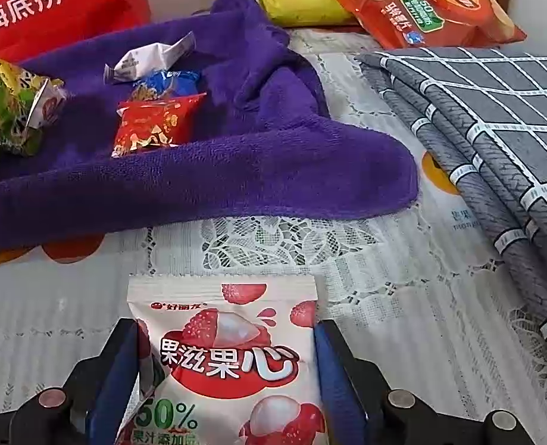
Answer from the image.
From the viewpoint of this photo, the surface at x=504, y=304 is 13cm away.
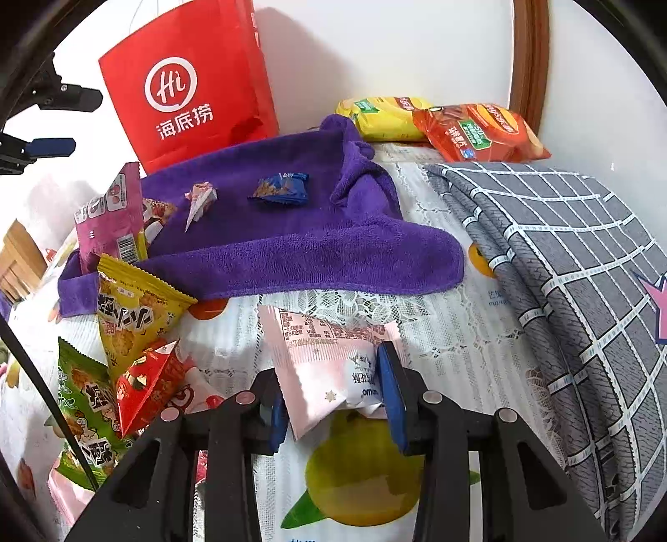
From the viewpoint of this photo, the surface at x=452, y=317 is 13cm away.
